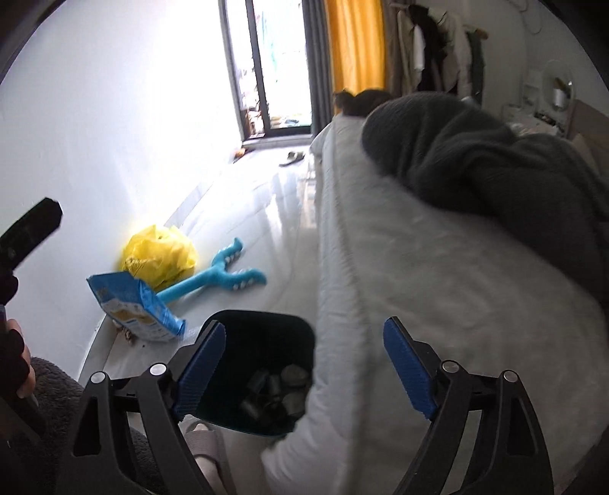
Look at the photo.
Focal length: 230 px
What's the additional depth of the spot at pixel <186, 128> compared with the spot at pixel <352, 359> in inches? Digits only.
39.3

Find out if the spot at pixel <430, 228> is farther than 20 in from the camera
No

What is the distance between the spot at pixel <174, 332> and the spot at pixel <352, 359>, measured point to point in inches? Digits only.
26.7

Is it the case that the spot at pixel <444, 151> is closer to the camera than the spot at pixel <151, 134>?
Yes

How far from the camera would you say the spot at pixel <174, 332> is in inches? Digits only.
25.8

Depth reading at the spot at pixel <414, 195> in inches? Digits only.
14.8

